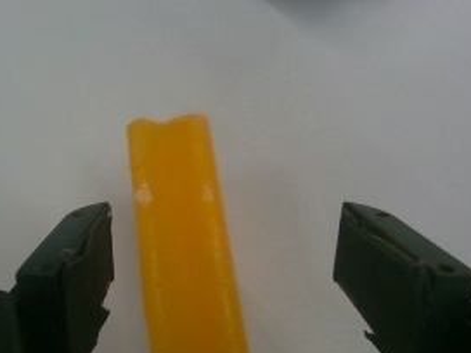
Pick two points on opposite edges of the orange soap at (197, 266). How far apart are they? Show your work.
True size ≈ 2.6 cm
Opposite edges: (142, 273), (230, 262)
Size in the image = sqrt((230 - 142)^2 + (273 - 262)^2) = 89 px
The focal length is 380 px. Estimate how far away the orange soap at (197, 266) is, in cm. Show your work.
Distance from the camera = focal length * true size / size in the image = 380 * 2.6 / 89 = 11.1 cm
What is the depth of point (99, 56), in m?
0.212
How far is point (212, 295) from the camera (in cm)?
11.0
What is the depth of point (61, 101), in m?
0.204
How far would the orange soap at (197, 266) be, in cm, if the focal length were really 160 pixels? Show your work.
Distance from the camera = focal length * true size / size in the image = 160 * 2.6 / 89 = 4.7 cm
